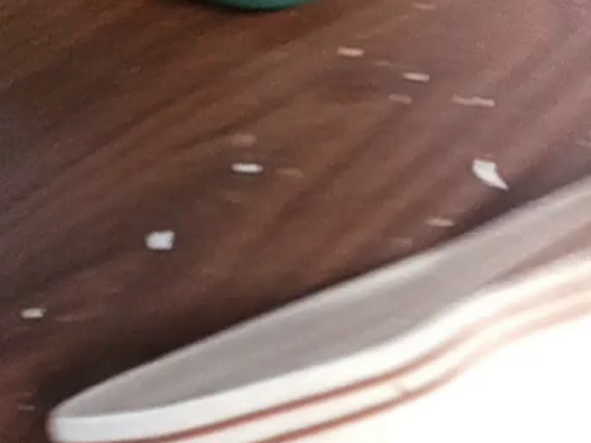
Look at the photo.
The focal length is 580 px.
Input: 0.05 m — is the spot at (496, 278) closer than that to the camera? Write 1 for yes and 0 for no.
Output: 0
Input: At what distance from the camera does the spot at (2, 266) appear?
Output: 0.103 m
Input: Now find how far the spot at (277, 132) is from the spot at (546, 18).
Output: 0.075 m
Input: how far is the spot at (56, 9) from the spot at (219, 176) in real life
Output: 0.058 m
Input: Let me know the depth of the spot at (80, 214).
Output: 0.107 m
